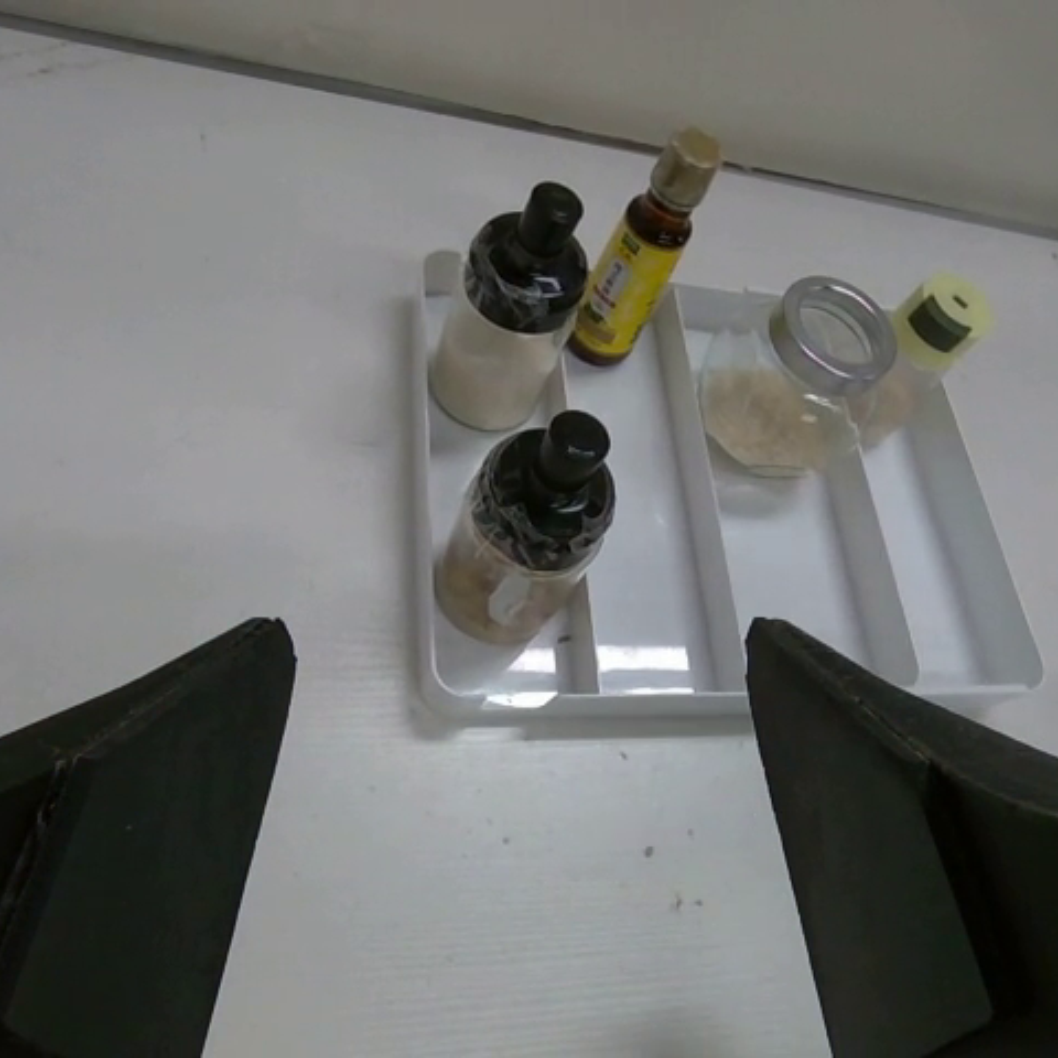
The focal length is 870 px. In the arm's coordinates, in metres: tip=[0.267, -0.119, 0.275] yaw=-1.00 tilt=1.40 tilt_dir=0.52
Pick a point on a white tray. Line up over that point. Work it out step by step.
White tray: pixel (724, 702)
Where the gripper would land: (362, 865)
Gap right in the image ~ 0.170 m
Gap up in the image ~ 0.081 m
Image right, in the arm's axes = (cos(yaw), sin(yaw)) = (cos(-1.00), sin(-1.00)) = (0.540, -0.841)
Image up, in the arm's axes = (-sin(yaw), cos(yaw)) = (0.841, 0.540)
Move = gap right * image right + gap up * image up = 0.170 * (0.540, -0.841) + 0.081 * (0.841, 0.540) = (0.160, -0.099) m
New position = tip + move = (0.267, -0.119) + (0.160, -0.099) = (0.427, -0.218) m
Distance to move = sqrt(0.160**2 + (-0.099)**2) = 0.188 m
Lined up before moving (within 0.02 m)? 0.188 >= 0.02, so no
